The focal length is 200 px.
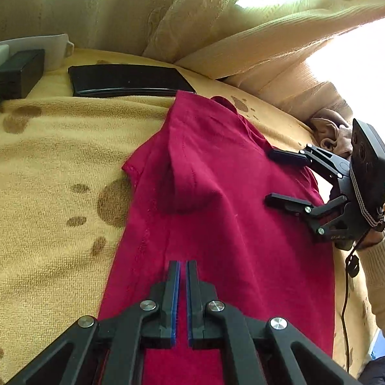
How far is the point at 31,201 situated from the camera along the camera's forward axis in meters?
0.107

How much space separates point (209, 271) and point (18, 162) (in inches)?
6.70

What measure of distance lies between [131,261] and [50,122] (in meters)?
0.143

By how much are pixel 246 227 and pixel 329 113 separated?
509mm

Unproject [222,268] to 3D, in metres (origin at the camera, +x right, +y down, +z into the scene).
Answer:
(0.021, 0.052, 0.130)

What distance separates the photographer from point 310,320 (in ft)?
0.454

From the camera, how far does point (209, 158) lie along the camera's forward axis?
190mm

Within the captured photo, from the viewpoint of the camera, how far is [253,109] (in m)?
0.348

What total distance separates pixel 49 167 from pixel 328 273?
0.993ft

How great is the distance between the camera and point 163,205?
0.478ft

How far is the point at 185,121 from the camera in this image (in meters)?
0.193

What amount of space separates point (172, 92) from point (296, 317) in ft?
0.935

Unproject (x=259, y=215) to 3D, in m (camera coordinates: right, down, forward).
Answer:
(0.064, 0.021, 0.185)

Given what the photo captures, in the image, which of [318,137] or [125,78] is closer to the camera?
[125,78]

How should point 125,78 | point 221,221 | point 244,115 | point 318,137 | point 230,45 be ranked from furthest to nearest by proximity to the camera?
1. point 318,137
2. point 244,115
3. point 230,45
4. point 125,78
5. point 221,221

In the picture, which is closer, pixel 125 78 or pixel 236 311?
pixel 236 311

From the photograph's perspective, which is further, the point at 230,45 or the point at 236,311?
the point at 230,45

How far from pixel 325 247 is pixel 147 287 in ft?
0.705

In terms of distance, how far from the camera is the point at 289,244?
181mm

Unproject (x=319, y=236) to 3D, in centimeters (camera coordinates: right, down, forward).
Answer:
(13.0, 4.1, 17.1)

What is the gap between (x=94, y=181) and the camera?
0.138 meters

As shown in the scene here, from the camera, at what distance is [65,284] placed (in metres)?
0.095

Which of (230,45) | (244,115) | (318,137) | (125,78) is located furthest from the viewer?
(318,137)
